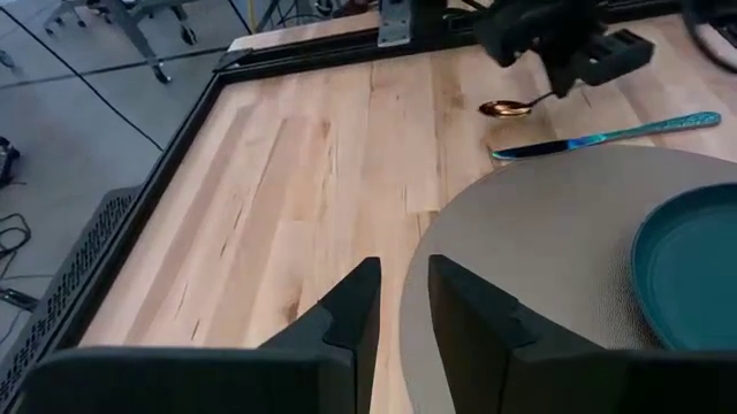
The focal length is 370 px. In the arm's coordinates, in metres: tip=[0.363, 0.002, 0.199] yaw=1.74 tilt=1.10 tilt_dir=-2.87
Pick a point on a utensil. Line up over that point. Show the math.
Utensil: pixel (703, 120)
Where the gripper would land: below the image
Error right in the image ~ 0.302 m
Error up in the image ~ 0.271 m
Image right, in the arm's axes = (cos(yaw), sin(yaw)) = (cos(1.74), sin(1.74)) = (-0.168, 0.986)
Image up, in the arm's axes = (-sin(yaw), cos(yaw)) = (-0.986, -0.168)
Move = error right * image right + error up * image up = 0.302 * (-0.168, 0.986) + 0.271 * (-0.986, -0.168) = (-0.318, 0.252) m
Target = tip + move = (0.363, 0.002) + (-0.318, 0.252) = (0.045, 0.254) m
Distance to move = sqrt((-0.318)**2 + 0.252**2) = 0.406 m
Lined up to begin with (within 0.02 m)? 0.406 >= 0.02, so no
